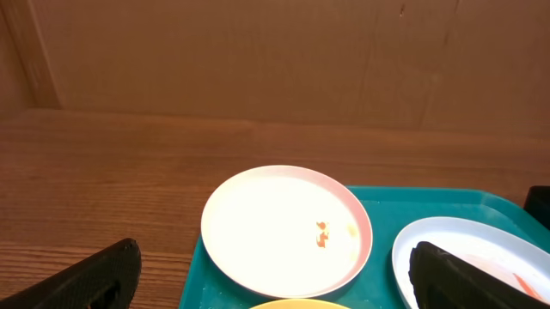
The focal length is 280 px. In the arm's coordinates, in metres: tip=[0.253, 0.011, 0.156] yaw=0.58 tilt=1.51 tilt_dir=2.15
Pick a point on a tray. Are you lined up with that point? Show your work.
Tray: pixel (404, 210)
Spot straight below the gripper: below the picture
Offset right in the picture ≈ 0.185 m
Offset up in the picture ≈ 0.227 m
Picture right, in the arm's axes = (cos(yaw), sin(yaw)) = (cos(0.58), sin(0.58)) = (0.836, 0.548)
Picture up, in the arm's axes = (-sin(yaw), cos(yaw)) = (-0.548, 0.836)
Move = offset right · picture right + offset up · picture up = 0.185 · (0.836, 0.548) + 0.227 · (-0.548, 0.836) = (0.030, 0.291) m
New position = tip + move = (0.253, 0.011) + (0.030, 0.291) = (0.283, 0.302) m
Length of the move = √(0.030² + 0.291²) = 0.293 m
Lined up (within 0.02 m)? 0.293 ≥ 0.02, so no
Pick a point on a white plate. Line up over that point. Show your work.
White plate: pixel (286, 227)
Spot straight below the gripper: below the picture
Offset right in the picture ≈ 0.022 m
Offset up in the picture ≈ 0.177 m
Picture right, in the arm's axes = (cos(yaw), sin(yaw)) = (cos(0.58), sin(0.58)) = (0.836, 0.548)
Picture up, in the arm's axes = (-sin(yaw), cos(yaw)) = (-0.548, 0.836)
Move = offset right · picture right + offset up · picture up = 0.022 · (0.836, 0.548) + 0.177 · (-0.548, 0.836) = (-0.079, 0.160) m
New position = tip + move = (0.253, 0.011) + (-0.079, 0.160) = (0.174, 0.171) m
Length of the move = √((-0.079)² + 0.160²) = 0.178 m
Already lined up (within 0.02 m)? 0.178 ≥ 0.02, so no
